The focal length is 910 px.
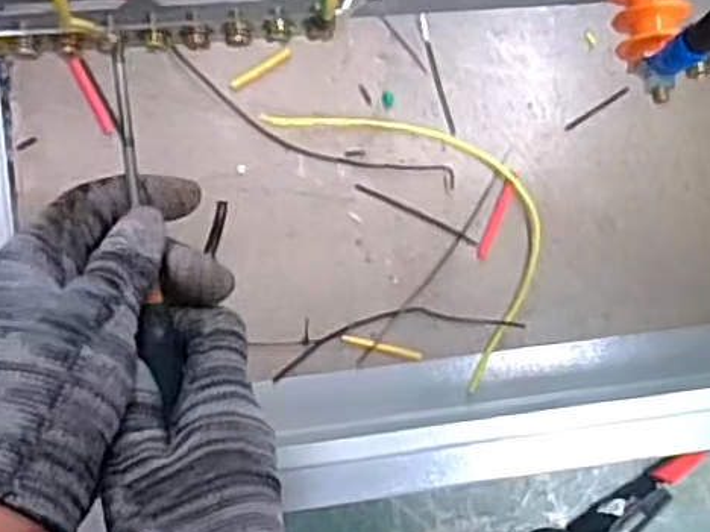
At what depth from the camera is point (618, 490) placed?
64.2 cm

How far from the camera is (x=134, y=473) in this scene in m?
0.33

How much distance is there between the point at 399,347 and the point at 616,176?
0.683ft

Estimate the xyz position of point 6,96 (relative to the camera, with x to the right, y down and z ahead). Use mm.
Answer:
(-231, -113, 654)

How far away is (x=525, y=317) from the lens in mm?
646

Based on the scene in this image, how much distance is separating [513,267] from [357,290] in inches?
4.47

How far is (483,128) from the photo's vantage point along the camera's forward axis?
665 millimetres

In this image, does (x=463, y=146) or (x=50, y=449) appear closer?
(x=50, y=449)

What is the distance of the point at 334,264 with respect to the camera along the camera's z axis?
2.143 ft

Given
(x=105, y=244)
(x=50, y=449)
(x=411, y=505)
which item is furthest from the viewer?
(x=411, y=505)

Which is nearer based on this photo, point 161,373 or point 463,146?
point 161,373

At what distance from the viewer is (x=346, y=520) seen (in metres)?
0.63

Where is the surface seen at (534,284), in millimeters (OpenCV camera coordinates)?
(133, 14, 651)

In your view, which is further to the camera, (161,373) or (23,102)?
(23,102)

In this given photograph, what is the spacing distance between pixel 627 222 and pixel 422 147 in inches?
6.45

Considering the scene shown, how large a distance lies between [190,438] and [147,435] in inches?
0.61

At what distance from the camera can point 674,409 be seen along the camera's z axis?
63.2cm

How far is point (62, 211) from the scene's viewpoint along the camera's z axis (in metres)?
0.36

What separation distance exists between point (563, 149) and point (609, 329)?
0.14 m

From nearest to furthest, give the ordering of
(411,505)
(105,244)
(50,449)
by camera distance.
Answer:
(50,449) → (105,244) → (411,505)

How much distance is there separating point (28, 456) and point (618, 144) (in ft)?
1.63

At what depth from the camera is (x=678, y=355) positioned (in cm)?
65.4

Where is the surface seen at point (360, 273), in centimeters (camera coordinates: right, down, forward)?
(0.7, 0.6, 65.2)
